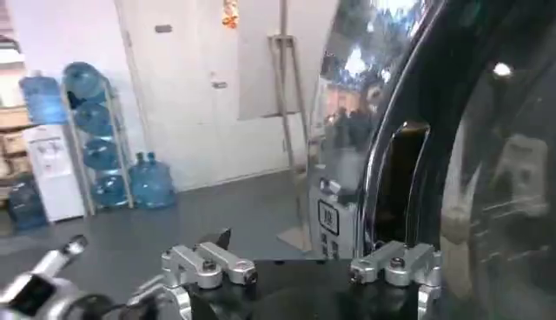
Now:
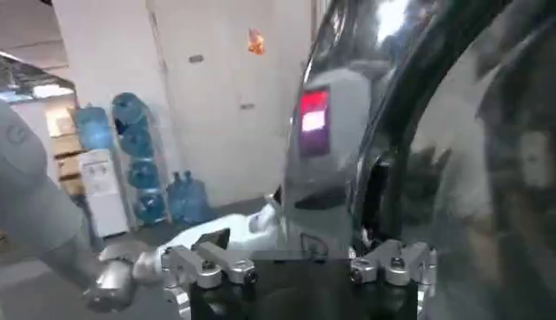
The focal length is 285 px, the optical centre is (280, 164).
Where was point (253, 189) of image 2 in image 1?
[224, 173]
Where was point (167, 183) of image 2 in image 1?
[129, 165]
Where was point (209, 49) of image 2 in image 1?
[178, 18]
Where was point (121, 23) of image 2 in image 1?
out of view
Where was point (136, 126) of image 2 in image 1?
[93, 100]
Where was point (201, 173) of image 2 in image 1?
[166, 155]
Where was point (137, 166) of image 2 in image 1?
[94, 145]
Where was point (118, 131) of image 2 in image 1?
[72, 105]
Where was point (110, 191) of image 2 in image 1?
[63, 172]
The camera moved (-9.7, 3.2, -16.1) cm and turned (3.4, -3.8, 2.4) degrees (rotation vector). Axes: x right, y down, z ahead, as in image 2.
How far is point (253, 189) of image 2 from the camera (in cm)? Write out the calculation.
Same point in image 1: (224, 173)
Lens distortion: small
Corrected for the turn = (224, 173) rotated by (-3.4, 3.8, -2.4) degrees = (244, 192)
Parallax in x = 244 - 253 = -9 px, too small to triangulate
Estimated depth ≈ 333.7 cm
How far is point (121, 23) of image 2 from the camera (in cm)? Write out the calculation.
Same point in image 1: out of view, so can't triangulate
Estimated depth ≈ 279.8 cm
